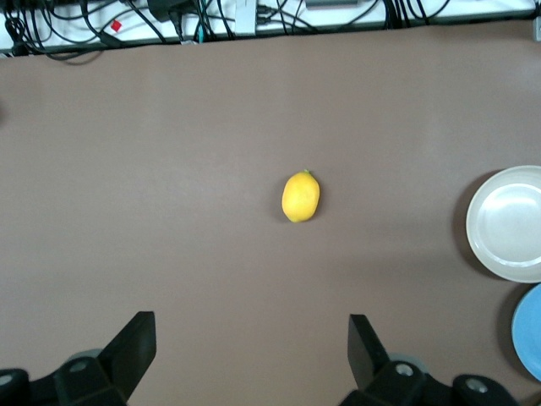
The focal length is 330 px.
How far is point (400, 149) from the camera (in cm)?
58.9
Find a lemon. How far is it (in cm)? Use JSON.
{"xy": [301, 190], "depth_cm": 54.8}
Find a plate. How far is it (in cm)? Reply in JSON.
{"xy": [504, 211], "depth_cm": 56.4}
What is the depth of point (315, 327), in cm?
60.2
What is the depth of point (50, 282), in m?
0.644
